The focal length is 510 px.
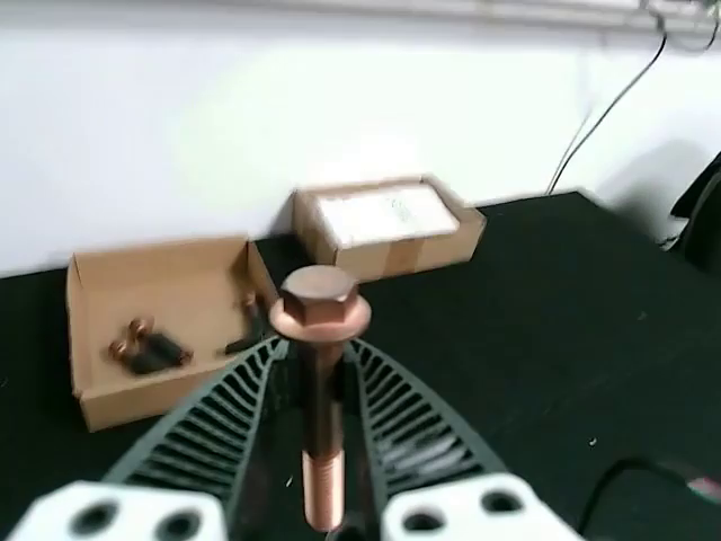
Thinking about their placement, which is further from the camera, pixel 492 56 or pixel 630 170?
pixel 630 170

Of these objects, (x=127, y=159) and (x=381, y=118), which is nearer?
(x=127, y=159)

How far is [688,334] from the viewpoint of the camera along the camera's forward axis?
507mm

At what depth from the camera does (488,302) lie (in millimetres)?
515

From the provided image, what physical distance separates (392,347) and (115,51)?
0.33 metres

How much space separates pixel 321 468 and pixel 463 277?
1.401ft

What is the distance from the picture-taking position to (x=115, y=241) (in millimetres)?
483

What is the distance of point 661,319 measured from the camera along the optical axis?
20.48 inches

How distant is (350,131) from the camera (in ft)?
1.75

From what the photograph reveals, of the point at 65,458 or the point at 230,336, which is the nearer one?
the point at 65,458

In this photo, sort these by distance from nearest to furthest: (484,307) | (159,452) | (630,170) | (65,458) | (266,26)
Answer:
(159,452) < (65,458) < (266,26) < (484,307) < (630,170)

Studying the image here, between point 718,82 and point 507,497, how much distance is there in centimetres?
96.2

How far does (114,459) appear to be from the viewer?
348 mm

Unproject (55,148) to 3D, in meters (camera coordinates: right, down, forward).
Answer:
(-0.247, -0.099, 0.413)

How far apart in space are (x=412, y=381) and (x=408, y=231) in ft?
1.43

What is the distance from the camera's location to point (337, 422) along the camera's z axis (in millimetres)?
132

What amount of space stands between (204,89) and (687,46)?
2.208 feet

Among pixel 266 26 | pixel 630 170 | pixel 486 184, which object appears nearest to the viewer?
pixel 266 26

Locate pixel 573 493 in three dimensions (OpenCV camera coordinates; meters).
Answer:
(0.150, 0.157, 0.360)

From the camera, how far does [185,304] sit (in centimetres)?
46.7

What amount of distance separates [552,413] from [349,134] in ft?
1.09

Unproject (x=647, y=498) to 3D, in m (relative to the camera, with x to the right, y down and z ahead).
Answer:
(0.203, 0.162, 0.362)

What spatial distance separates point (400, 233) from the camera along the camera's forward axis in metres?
0.53
